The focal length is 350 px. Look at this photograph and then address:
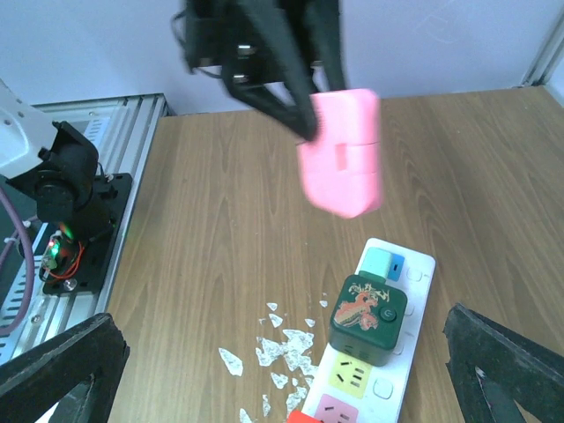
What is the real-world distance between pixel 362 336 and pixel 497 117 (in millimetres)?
489

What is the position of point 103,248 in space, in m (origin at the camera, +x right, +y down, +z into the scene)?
(-0.235, 0.046, 0.448)

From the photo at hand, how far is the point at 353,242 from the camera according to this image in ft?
1.445

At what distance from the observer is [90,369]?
0.078 meters

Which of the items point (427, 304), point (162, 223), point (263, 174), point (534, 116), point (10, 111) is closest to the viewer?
point (10, 111)

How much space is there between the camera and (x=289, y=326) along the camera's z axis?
38.0 cm

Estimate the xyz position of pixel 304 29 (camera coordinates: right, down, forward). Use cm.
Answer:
(1.3, -11.1, 20.7)

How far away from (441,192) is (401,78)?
0.280 metres

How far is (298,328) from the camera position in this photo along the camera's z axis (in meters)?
0.379

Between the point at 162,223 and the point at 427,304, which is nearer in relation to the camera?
the point at 427,304

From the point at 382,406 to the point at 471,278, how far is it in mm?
192

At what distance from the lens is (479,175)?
1.627 ft

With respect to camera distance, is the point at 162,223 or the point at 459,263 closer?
the point at 459,263

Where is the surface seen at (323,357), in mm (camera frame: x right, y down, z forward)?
(39, 139, 330)

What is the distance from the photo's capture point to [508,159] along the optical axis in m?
0.512

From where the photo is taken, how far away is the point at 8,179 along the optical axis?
35.3 cm

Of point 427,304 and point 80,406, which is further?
point 427,304

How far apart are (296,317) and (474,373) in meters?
0.315

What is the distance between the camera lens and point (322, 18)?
19.3 centimetres

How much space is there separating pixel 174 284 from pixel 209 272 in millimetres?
45

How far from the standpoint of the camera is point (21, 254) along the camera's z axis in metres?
0.461

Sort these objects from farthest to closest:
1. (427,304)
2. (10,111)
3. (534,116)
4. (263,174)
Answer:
(534,116) > (263,174) > (427,304) > (10,111)

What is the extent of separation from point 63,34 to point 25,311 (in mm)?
453
